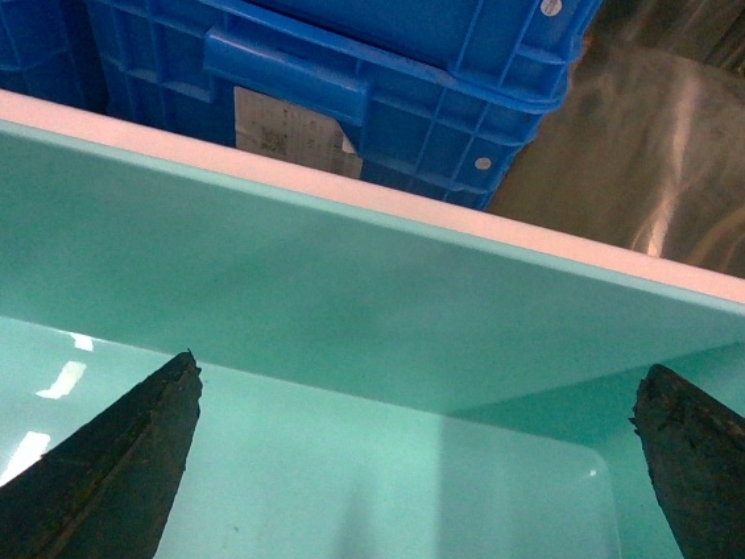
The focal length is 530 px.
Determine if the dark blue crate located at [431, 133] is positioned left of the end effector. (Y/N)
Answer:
N
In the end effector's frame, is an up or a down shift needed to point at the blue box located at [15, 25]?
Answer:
up
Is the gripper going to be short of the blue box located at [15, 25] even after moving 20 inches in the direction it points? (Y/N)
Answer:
N
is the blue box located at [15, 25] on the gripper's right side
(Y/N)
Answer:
N
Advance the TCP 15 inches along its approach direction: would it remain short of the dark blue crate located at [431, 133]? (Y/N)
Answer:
N
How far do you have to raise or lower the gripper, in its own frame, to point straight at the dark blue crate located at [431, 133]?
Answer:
1.2 inches down
